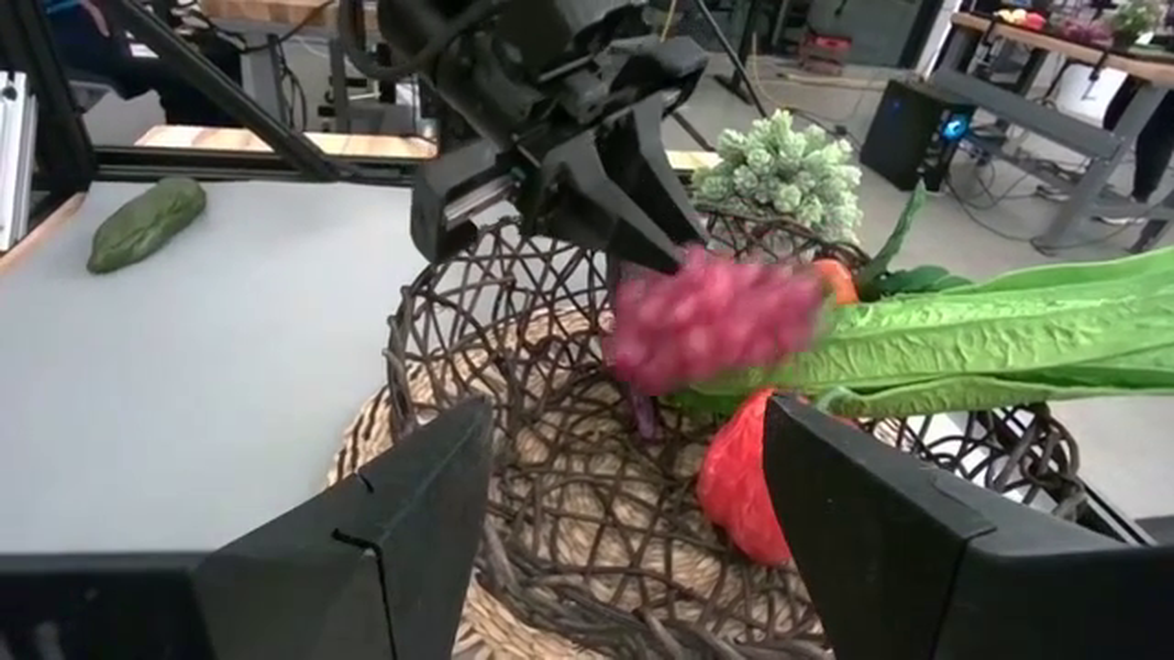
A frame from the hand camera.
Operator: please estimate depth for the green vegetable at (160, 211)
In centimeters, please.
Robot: about 49.2 centimeters
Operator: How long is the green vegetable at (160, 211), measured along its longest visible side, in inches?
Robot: about 4.6 inches
